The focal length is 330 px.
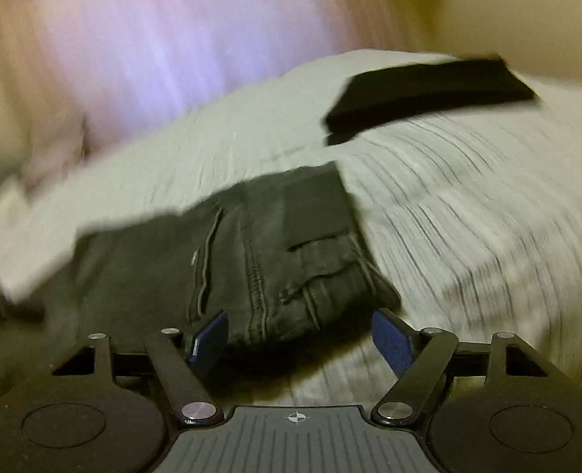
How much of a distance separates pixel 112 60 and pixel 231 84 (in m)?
0.881

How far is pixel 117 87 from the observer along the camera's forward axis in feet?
6.333

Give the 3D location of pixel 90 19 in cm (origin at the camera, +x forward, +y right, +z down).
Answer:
(161.8, -137.0, -147.1)

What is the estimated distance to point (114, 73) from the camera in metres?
1.878

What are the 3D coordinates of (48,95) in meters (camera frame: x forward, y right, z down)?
(1.832, -1.799, -1.037)

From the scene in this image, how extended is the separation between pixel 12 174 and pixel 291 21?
6.642 ft

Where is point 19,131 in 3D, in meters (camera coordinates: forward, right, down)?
(1.778, -2.010, -0.773)

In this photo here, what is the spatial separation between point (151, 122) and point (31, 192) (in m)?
0.958

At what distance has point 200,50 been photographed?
1.911 metres

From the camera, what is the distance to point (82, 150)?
1.914 meters

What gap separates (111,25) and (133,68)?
0.373 metres

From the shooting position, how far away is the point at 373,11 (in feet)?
6.087

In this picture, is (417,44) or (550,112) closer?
(550,112)

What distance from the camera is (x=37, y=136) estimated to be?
188.1cm

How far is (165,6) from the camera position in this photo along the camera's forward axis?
5.558 ft

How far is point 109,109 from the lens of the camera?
1.998 meters

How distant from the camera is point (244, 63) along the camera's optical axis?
200.4 centimetres

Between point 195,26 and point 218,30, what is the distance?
159 mm

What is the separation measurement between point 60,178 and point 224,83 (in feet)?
4.021
